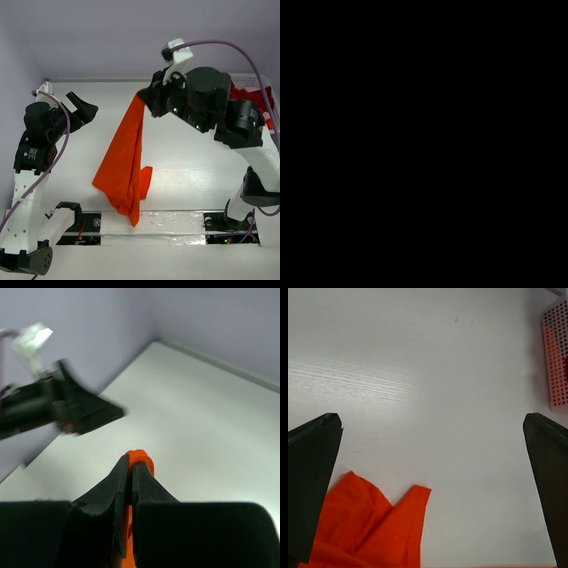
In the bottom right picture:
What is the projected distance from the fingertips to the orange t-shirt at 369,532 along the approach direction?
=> Around 1 in
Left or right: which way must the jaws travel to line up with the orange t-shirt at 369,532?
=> Left
